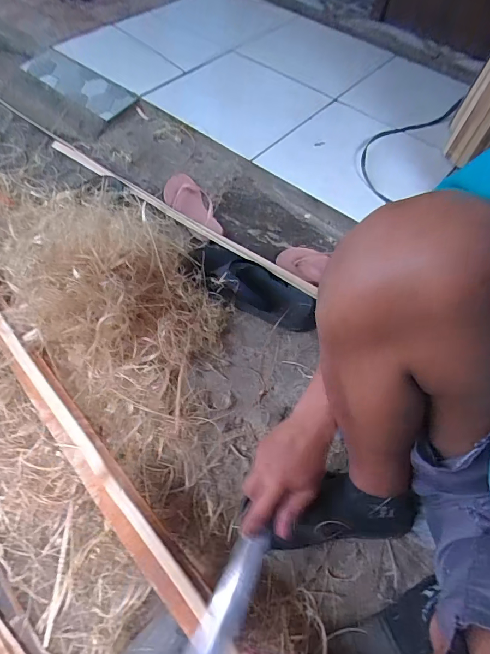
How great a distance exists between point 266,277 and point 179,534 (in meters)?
0.477

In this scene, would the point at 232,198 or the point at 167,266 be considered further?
the point at 232,198

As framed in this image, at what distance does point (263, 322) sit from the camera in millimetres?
750

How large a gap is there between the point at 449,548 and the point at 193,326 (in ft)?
1.645

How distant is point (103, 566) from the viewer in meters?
0.527

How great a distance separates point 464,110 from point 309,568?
3.649 feet

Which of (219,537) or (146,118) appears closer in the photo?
(219,537)

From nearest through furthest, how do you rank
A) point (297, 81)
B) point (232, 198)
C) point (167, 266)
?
1. point (167, 266)
2. point (232, 198)
3. point (297, 81)

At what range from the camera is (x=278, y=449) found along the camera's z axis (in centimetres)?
47.4

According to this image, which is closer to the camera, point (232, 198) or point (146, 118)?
point (232, 198)

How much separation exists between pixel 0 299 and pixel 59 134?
0.572 m

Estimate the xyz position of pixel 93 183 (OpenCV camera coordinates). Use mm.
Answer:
(-364, -343, 892)

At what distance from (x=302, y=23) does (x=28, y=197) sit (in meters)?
1.173

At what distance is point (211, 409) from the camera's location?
0.649 metres

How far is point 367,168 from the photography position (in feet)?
3.330

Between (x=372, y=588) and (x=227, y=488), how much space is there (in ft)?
0.822

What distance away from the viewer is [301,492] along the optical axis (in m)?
0.457

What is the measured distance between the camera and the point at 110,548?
1.766 ft

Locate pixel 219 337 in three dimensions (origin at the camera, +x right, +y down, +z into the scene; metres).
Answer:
(-0.050, 0.020, 0.730)

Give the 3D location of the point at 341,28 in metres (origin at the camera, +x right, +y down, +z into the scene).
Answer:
(0.351, -1.086, 1.357)

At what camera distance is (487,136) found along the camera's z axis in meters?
0.880

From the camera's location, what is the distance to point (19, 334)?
63.5 centimetres

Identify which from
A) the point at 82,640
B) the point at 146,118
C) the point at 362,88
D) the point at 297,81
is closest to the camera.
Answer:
the point at 82,640
